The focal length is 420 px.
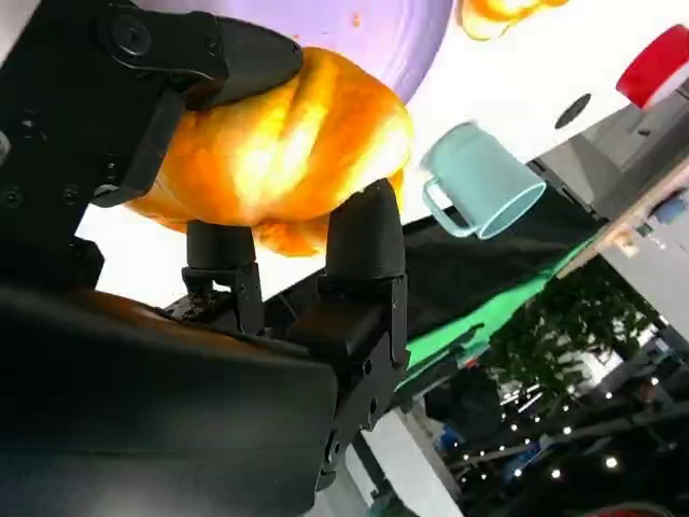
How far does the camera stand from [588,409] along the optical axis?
4327 mm

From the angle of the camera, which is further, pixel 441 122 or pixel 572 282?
pixel 572 282

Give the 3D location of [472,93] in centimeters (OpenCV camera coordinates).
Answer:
(11.1, -14.9, 36.8)

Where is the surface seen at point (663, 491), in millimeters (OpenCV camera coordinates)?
(2686, 1934, 3524)

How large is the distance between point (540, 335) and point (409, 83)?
396.5 centimetres

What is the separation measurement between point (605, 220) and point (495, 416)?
2315mm

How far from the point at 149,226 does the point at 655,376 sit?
16.159 ft

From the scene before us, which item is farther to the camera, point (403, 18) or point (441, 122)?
point (441, 122)

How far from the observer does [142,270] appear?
30.7 centimetres

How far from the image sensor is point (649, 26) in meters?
0.471

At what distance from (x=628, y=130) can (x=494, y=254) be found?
3.865 ft

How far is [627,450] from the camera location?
12.619 ft

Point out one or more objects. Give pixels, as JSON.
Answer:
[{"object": "green cloth", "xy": [475, 322]}]

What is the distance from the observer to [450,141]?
0.401m

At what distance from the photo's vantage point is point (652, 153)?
5.143 ft

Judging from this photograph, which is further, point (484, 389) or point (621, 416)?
point (621, 416)

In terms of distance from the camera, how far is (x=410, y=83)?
27.2cm

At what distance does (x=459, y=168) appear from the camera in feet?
1.300
